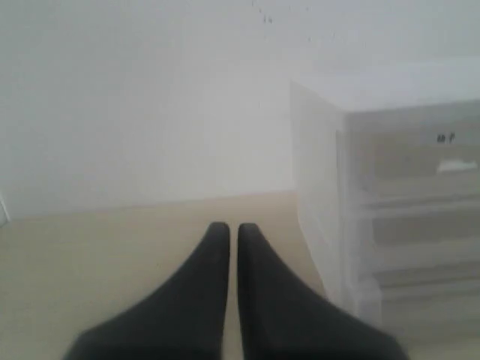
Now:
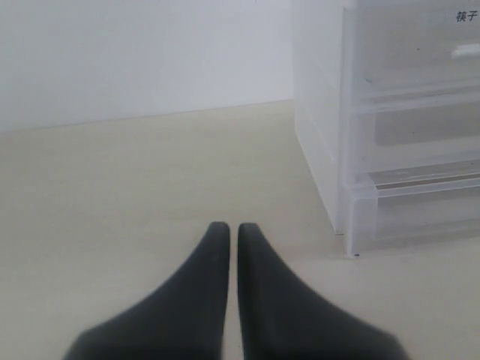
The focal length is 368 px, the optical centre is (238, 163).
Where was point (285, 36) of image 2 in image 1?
[287, 133]
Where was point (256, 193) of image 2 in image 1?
hidden
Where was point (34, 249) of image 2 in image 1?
[40, 345]
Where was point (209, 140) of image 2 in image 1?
hidden
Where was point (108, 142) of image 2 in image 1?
[117, 230]
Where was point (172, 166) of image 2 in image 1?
[179, 257]
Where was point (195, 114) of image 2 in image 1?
[202, 202]
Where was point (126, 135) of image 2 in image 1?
[135, 223]
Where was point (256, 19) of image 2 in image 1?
[260, 119]
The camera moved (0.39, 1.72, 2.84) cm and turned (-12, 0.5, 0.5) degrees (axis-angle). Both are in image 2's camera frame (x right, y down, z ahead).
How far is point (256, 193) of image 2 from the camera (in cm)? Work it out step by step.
Same point in image 1: hidden, so can't triangulate
Depth ≈ 44.5 cm
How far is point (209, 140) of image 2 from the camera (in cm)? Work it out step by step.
Same point in image 1: hidden, so can't triangulate
Depth ≈ 57.2 cm
